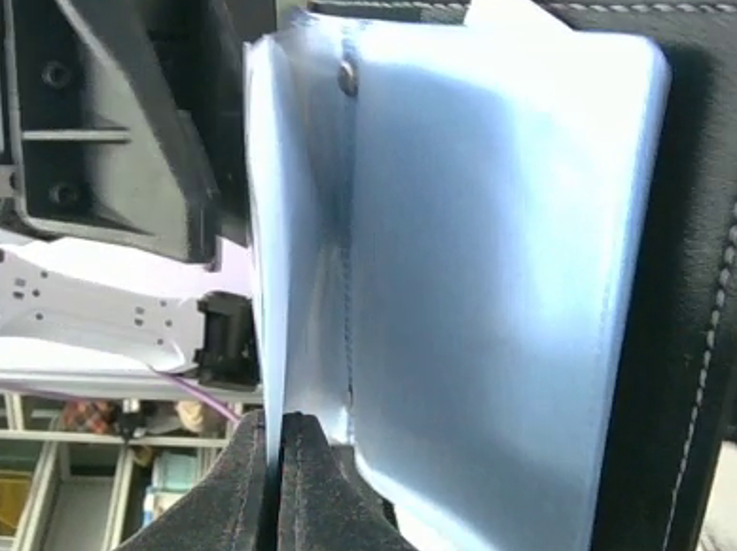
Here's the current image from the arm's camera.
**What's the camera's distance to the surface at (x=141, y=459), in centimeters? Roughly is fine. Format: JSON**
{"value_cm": 295}

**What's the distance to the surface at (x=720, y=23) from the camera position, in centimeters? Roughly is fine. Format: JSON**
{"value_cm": 9}

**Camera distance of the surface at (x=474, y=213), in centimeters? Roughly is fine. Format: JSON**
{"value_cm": 11}

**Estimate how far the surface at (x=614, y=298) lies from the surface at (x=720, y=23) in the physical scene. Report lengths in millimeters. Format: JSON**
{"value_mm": 34}

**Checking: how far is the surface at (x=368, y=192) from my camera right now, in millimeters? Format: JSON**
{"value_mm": 132}

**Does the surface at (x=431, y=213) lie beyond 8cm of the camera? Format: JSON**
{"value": true}

